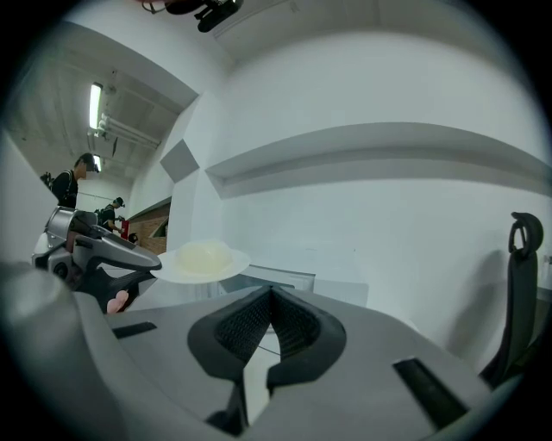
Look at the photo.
<question>Verify: point x=343, y=114 has smaller depth from the camera than point x=266, y=199.</question>
<answer>yes</answer>
<question>Give the pixel coordinates of a plate.</question>
<answer>x=203, y=258</answer>
<question>What is the depth value of point x=380, y=292 (meters)? Answer in a sentence.</question>
<answer>The z-distance from the camera to point x=380, y=292 is 0.38 m.</answer>
